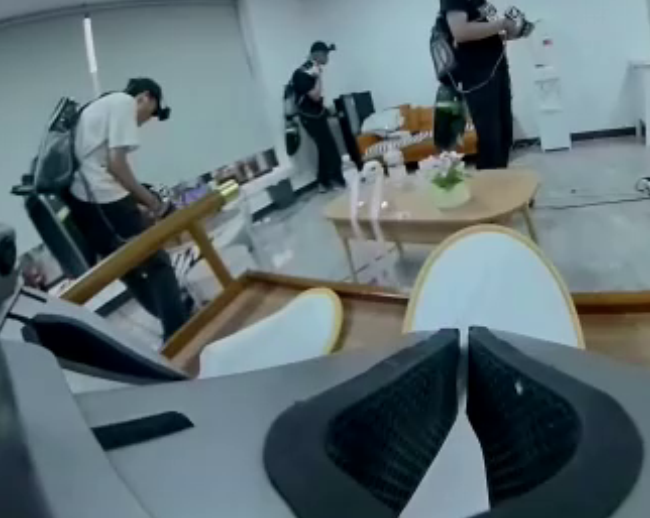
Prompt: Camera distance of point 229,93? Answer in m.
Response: 3.39 m.

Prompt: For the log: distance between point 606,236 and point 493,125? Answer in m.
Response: approx 0.84 m

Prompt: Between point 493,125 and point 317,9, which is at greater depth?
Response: The more distant is point 317,9.

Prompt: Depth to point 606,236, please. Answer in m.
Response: Looks like 1.04 m.

